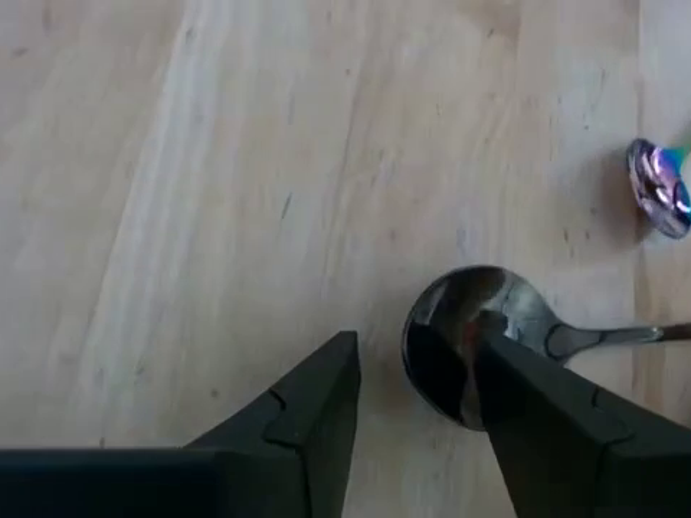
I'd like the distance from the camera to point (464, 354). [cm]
10.2
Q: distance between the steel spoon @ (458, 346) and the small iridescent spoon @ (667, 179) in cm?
8.0
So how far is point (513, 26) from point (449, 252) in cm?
7.4
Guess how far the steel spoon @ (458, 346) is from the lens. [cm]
10.2
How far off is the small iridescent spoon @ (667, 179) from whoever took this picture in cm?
12.5
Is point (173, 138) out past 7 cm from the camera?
Yes.
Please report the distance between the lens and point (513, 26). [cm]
13.7
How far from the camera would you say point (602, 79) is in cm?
14.3
